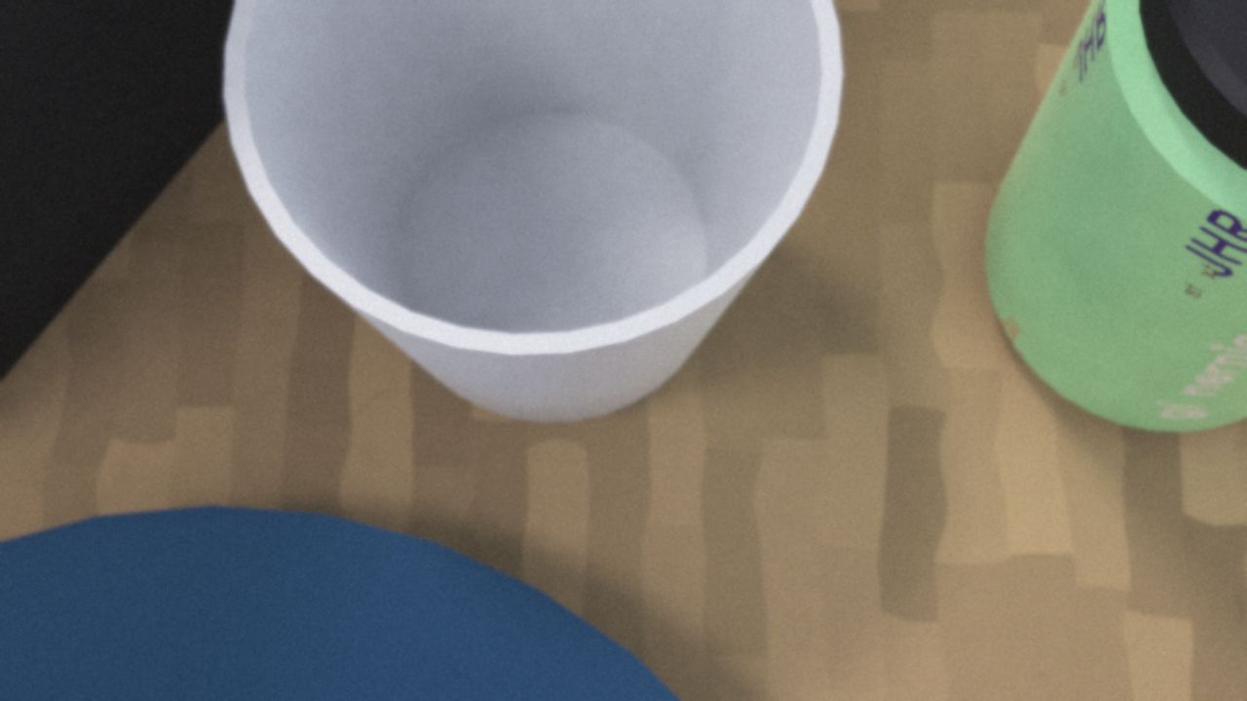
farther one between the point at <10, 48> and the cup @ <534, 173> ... The cup @ <534, 173>
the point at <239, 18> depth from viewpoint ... 27.7 cm
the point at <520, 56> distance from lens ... 34.3 cm
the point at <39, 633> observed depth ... 31.6 cm
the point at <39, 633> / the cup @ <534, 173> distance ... 12.2 cm
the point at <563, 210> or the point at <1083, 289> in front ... The point at <1083, 289>
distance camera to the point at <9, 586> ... 31.4 cm
